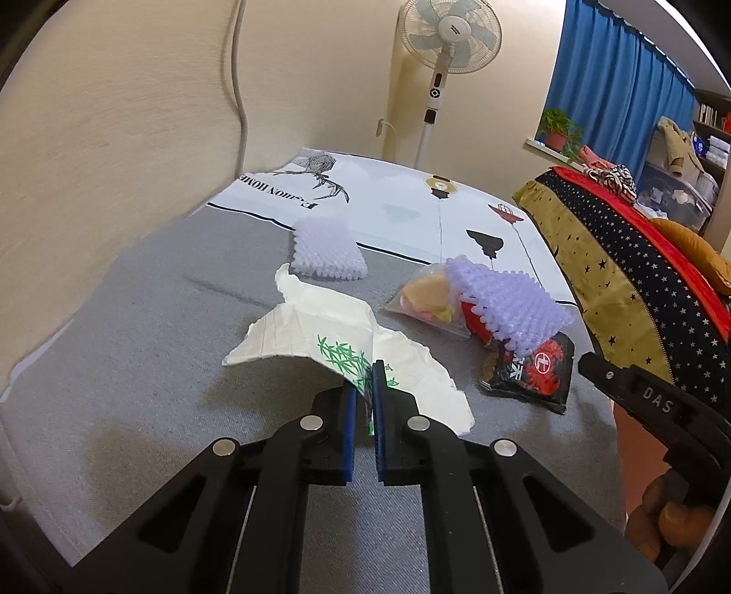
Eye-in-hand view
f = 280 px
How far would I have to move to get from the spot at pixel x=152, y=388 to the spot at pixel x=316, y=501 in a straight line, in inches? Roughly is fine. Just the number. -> 5
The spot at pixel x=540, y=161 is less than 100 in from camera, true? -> Yes.
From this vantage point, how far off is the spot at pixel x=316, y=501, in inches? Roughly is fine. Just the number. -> 4
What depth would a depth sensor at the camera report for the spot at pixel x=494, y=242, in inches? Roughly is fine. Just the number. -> 14
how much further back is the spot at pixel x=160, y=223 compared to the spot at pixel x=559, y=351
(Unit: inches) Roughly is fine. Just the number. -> 2
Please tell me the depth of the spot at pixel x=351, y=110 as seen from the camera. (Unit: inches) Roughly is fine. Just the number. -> 27
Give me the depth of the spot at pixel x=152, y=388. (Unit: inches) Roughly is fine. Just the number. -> 5
